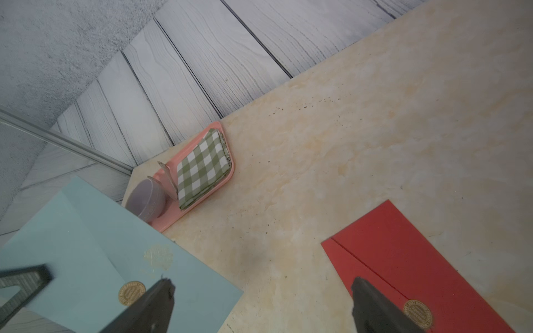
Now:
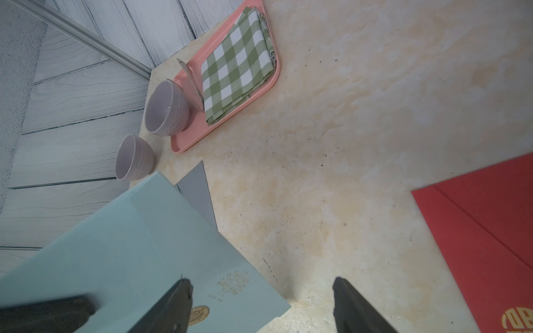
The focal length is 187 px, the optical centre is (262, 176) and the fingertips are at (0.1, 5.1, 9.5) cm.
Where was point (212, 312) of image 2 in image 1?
out of view
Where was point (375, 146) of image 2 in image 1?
[296, 215]
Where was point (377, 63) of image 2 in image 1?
[291, 163]
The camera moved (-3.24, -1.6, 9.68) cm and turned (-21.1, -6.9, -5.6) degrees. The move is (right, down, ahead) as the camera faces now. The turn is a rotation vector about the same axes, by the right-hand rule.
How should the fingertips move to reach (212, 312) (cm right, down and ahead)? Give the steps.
Same point in image 1: out of view, so can't triangulate
Depth by eye: about 15.0 cm
Right of the camera: about -4.0 cm
Down from the camera: about 10.2 cm
From the fingertips = (right, down, depth) - fingertips = (-4.0, 10.2, 15.0) - (0.1, 5.1, 9.5) = (-4.1, 5.1, 5.5) cm
Between the fingers? no
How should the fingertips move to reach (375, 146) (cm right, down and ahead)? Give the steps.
Same point in image 1: (296, 215)
Lens distortion: small
Corrected for the turn = (296, 215) rotated by (21.1, 6.9, 5.6) degrees = (319, 150)
Parallax in x = 319 - 375 = -56 px
Pixels from centre = 319 - 262 = 57 px
Depth = (focal length * move right - pixels from centre * move ahead) / parallax = (187 * (-3.24) - 57 * 9.68) / (-56) = (-605.88 - 551.76) / (-56) = -1157.64 / (-56) = 20.7 cm
Right of the camera: about 12.5 cm
Down from the camera: about -3.1 cm
From the fingertips = (right, down, depth) - fingertips = (12.5, -3.1, 20.7) - (0.1, 5.1, 9.5) = (12.4, -8.2, 11.2) cm
Between the fingers? no
